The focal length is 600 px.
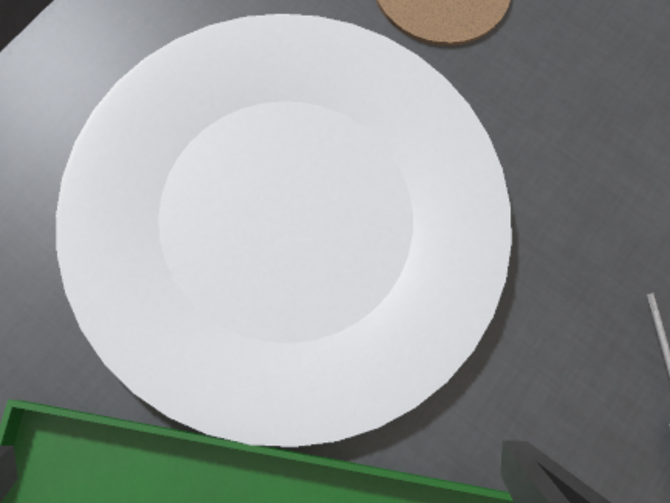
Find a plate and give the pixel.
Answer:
[283,229]

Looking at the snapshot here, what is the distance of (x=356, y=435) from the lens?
0.33 meters

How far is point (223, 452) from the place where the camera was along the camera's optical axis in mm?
316

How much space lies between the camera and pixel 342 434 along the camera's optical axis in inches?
12.30

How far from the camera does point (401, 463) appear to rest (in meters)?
0.32

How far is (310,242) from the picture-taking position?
350mm

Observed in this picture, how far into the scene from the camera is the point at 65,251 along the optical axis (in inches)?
12.89

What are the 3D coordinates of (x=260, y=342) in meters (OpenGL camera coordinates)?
(-0.041, -0.051, -0.332)

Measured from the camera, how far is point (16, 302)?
331 mm

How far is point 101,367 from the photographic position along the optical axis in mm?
326

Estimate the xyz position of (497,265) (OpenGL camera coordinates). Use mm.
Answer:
(92, -8, -345)
